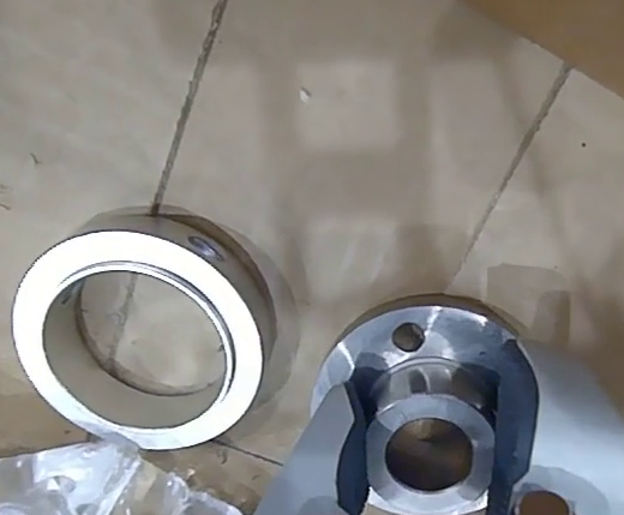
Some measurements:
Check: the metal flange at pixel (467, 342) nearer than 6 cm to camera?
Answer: no
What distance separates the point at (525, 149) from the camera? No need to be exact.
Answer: 12 cm
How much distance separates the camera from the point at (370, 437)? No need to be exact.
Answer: 12 cm
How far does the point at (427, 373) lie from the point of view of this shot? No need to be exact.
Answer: 12 cm
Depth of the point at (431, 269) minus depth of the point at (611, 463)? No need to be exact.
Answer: 5 cm
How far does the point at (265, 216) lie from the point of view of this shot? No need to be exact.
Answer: 13 cm
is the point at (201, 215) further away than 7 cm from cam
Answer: yes
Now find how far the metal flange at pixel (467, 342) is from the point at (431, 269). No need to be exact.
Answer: 2 cm
